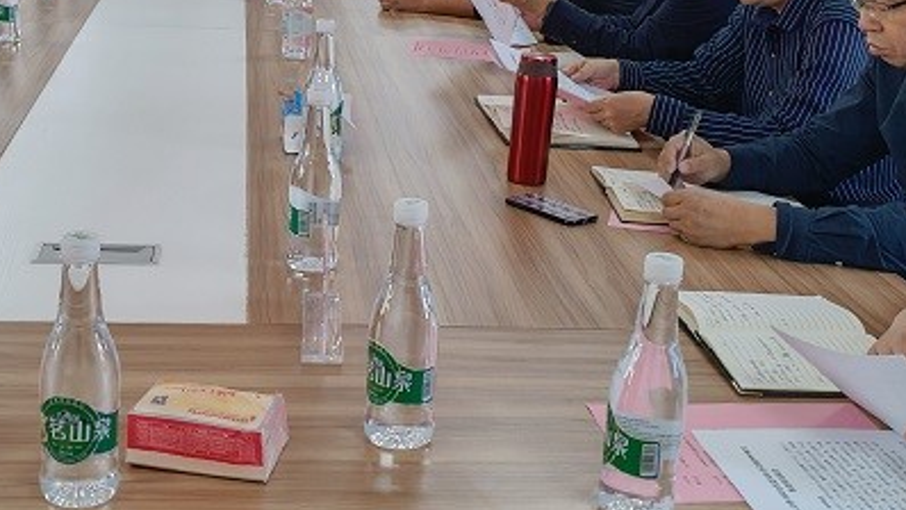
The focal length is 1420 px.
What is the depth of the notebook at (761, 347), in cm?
167.3
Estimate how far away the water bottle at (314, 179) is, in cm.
180.3
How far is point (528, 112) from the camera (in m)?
2.260
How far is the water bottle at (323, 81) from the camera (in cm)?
237.8
